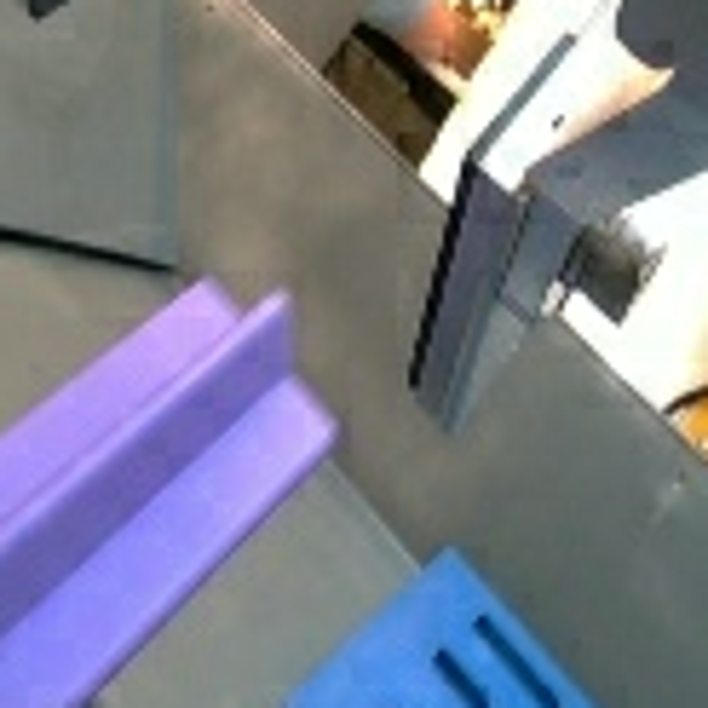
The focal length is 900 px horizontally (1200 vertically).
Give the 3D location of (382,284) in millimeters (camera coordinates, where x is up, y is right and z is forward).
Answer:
(35, 17, 615)

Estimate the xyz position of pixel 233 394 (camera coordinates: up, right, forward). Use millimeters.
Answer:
(-6, -25, 185)

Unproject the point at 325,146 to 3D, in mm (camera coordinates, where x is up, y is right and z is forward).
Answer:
(110, -22, 635)

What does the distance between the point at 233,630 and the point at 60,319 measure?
0.536 ft

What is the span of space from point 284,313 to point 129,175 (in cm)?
42.7

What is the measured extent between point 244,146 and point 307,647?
32.5 cm

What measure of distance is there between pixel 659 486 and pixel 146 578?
0.46m

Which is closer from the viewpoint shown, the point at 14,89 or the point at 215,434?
the point at 215,434

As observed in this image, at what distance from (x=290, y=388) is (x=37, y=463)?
5.6 cm

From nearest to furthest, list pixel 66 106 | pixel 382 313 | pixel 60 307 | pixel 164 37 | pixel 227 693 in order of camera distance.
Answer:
pixel 227 693, pixel 60 307, pixel 66 106, pixel 382 313, pixel 164 37

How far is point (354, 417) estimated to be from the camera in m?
0.60

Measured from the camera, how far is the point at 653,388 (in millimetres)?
637

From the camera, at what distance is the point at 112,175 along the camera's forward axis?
567mm

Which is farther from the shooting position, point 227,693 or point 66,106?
point 66,106

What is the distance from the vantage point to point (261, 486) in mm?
182

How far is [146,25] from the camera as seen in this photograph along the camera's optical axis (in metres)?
0.63

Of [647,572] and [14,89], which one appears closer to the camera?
[14,89]

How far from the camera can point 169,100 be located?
0.65 meters

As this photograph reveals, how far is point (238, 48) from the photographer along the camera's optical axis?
658 millimetres

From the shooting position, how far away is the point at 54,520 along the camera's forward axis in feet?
0.50

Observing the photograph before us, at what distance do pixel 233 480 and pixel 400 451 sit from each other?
0.42m

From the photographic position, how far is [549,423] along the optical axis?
58.5cm

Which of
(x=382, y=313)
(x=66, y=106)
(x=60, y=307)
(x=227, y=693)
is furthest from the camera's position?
(x=382, y=313)
